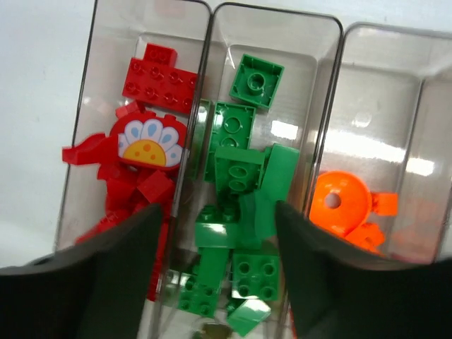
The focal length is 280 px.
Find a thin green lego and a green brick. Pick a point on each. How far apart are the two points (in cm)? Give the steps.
Thin green lego: pixel (255, 266), depth ~ 18.8 cm
Green brick: pixel (258, 75), depth ~ 20.6 cm
Offset across the image ~ 13.5 cm
Depth offset = 20.6 - 18.8 = 1.8 cm
Straight-line distance = sqrt(offset across the image**2 + depth offset**2) = sqrt(13.5**2 + 1.8**2) = 13.6 cm
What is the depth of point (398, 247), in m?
0.218
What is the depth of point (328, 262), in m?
0.071
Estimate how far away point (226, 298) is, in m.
0.223
